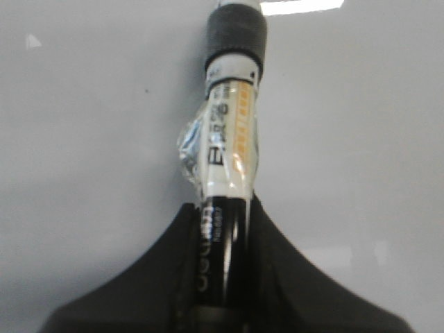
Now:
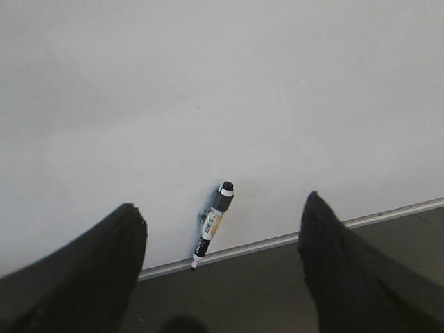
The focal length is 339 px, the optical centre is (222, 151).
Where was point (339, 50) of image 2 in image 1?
out of view
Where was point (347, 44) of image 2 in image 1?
out of view
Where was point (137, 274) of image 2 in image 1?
on the gripper
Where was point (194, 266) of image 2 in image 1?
out of view
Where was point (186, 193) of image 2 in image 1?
out of view
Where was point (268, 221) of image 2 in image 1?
out of view
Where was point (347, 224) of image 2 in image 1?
out of view
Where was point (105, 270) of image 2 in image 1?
on the gripper
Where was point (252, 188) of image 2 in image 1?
out of view
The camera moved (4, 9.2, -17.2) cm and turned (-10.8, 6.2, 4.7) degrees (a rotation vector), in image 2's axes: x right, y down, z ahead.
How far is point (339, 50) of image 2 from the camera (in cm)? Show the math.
Match in image 1: out of view, so can't triangulate
Depth by eye ≈ 37.2 cm
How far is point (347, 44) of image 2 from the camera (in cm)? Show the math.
Match in image 1: out of view, so can't triangulate
Depth by eye ≈ 37.1 cm
